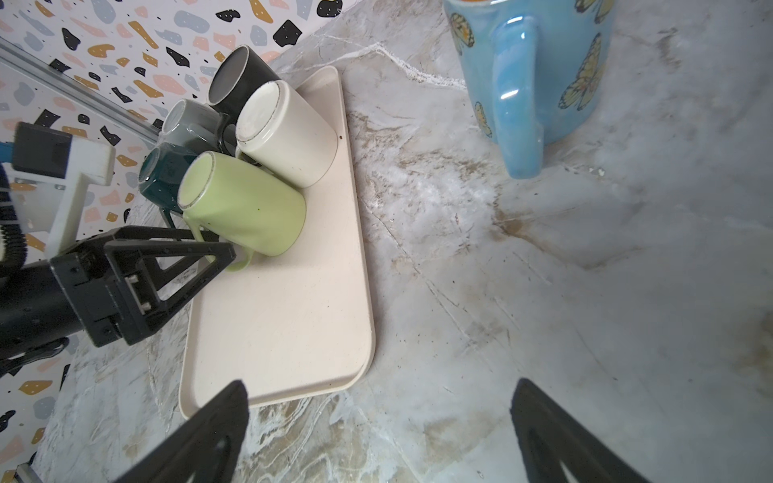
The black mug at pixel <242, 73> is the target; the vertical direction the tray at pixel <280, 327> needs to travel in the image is up.
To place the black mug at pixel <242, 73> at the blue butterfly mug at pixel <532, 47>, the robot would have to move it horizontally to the right in the image.
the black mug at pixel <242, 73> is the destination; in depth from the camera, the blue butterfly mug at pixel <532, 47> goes farther
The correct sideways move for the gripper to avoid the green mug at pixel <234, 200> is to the right.
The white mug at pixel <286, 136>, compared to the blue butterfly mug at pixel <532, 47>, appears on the left side in the image.
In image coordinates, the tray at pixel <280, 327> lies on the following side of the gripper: left.
